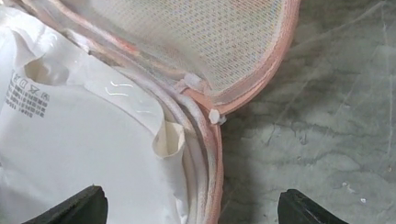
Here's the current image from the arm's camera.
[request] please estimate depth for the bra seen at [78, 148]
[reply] From the lens, the bra seen at [78, 148] is about 24.3 centimetres away.
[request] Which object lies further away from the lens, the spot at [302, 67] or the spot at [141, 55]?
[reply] For the spot at [302, 67] versus the spot at [141, 55], the deeper object is the spot at [141, 55].
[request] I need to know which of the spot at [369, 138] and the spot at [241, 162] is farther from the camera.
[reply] Of the spot at [369, 138] and the spot at [241, 162], the one sitting further away is the spot at [241, 162].
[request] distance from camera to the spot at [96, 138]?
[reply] The spot at [96, 138] has a depth from the camera of 23.7 centimetres.
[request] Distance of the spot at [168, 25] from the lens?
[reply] The depth of the spot at [168, 25] is 23.7 centimetres.
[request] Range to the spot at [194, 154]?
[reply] Along the camera's viewing axis, the spot at [194, 154] is 20.9 centimetres out.
